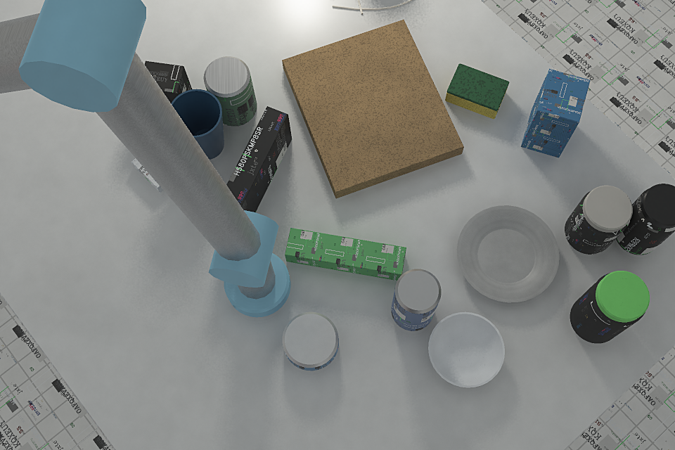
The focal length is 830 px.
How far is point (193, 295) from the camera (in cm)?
129.8
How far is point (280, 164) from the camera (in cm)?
137.1
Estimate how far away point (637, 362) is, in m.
1.252
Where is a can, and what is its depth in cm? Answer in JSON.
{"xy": [310, 341], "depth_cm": 123.5}
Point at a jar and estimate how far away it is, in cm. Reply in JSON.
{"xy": [609, 306], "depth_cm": 112.9}
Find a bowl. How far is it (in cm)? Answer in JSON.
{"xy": [466, 349], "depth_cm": 125.8}
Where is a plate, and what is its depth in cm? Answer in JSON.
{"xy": [508, 254], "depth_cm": 130.9}
